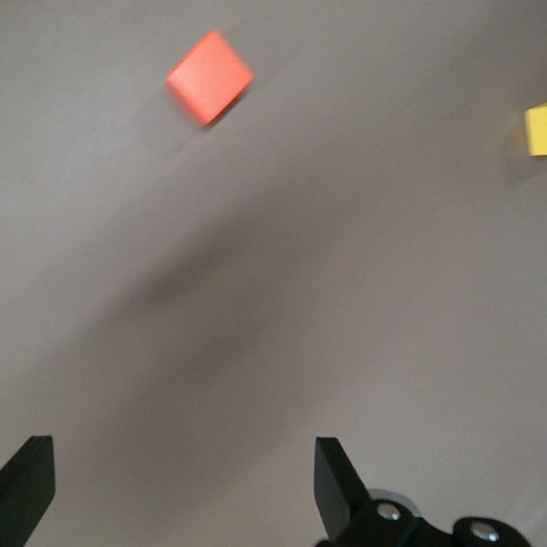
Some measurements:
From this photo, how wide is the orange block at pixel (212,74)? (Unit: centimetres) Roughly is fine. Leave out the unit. 6
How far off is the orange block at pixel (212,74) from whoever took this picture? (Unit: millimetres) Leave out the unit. 352
